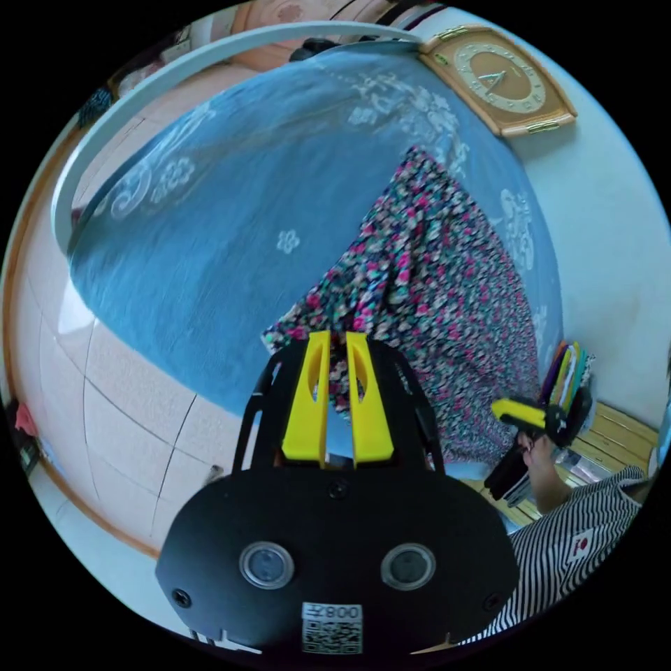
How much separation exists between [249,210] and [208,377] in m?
0.158

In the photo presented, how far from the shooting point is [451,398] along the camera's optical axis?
0.952 ft

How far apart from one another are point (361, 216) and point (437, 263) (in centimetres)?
11.3

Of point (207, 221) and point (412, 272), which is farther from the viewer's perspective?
point (412, 272)

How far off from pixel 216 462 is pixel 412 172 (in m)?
1.204

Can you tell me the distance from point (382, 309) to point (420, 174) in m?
0.192

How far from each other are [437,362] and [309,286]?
193 mm

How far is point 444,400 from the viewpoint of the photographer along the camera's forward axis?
0.938 ft

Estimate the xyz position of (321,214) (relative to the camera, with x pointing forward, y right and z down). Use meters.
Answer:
(0.163, -0.016, -0.121)

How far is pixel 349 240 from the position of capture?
7.03 inches

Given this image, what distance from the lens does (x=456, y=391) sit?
0.289m

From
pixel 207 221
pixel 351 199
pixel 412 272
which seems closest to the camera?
pixel 207 221

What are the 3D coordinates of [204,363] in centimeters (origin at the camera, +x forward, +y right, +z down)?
(15.7, -12.5, 1.9)

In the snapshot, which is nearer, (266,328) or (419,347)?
(266,328)

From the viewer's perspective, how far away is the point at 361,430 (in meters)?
0.070

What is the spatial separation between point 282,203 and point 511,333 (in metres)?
0.498

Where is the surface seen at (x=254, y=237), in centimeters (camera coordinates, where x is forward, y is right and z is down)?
(14.7, -7.4, -9.0)

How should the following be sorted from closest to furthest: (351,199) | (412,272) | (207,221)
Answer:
(207,221) → (351,199) → (412,272)

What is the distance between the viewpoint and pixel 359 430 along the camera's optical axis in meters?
0.070

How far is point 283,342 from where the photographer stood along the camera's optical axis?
0.575ft

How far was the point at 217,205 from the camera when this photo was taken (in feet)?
0.415

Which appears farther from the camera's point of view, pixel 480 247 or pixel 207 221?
pixel 480 247

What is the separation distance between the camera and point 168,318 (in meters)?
0.135
